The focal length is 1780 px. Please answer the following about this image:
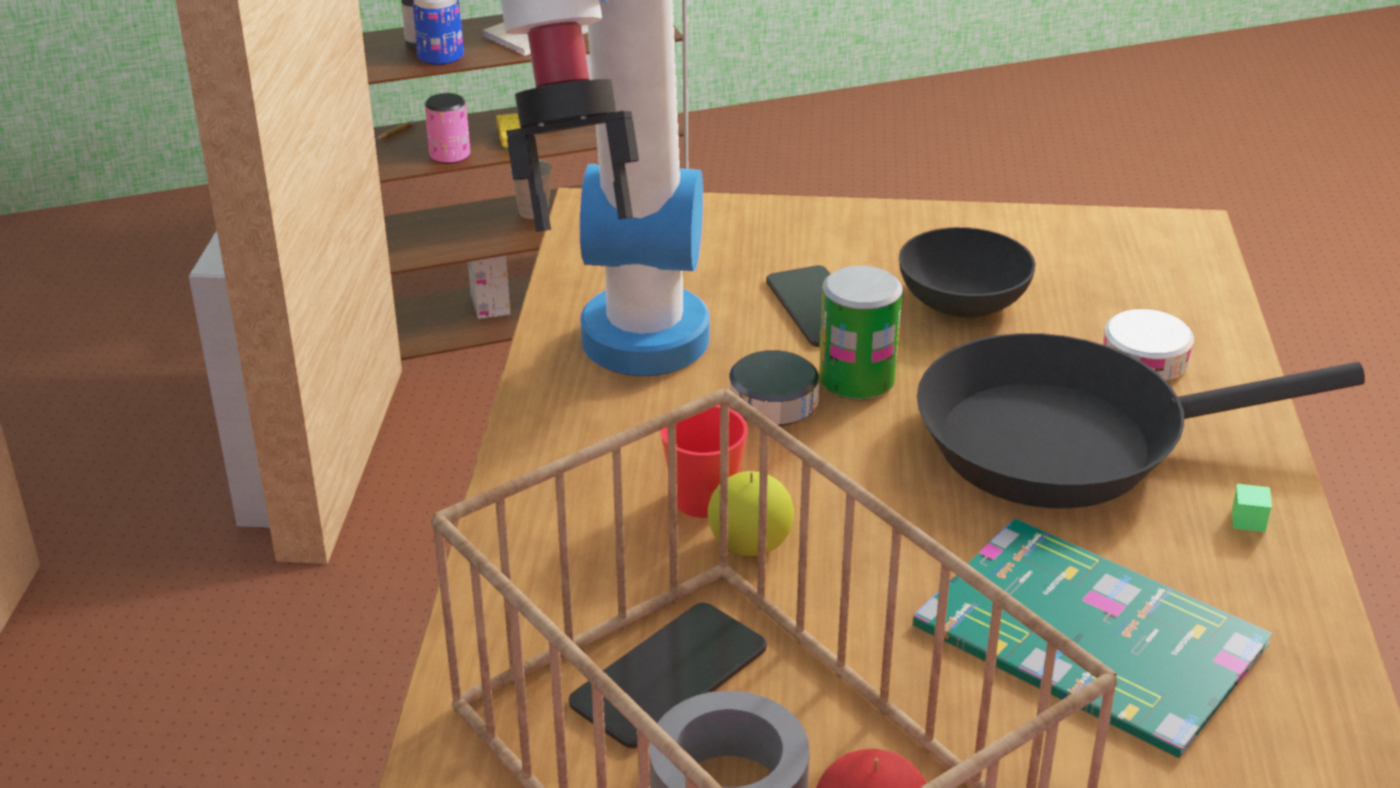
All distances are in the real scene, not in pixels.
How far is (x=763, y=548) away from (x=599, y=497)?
215mm

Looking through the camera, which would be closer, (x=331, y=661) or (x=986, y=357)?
(x=986, y=357)

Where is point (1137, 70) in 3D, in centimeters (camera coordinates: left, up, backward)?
(-110.7, 81.8, -449.2)

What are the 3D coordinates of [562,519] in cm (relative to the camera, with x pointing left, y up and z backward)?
(10.3, -9.4, -132.7)

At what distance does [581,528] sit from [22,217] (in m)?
2.759

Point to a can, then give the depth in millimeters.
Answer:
[1152, 340], 1717 millimeters

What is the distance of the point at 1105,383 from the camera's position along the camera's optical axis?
1688mm

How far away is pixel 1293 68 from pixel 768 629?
11.621 feet

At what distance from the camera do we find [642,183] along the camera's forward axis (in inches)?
63.86

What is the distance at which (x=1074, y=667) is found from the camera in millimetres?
1378

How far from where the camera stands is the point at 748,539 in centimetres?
146.9

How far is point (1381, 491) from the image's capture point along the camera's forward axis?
3.063 metres

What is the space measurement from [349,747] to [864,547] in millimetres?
1297

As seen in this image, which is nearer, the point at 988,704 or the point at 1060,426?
the point at 988,704

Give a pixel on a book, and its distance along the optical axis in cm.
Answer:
(1112, 621), 142.2 cm

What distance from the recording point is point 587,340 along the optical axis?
1.741 m

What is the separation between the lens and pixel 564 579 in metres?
1.361

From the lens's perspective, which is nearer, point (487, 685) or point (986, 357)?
point (487, 685)

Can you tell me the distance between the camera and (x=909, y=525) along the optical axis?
1.239 m
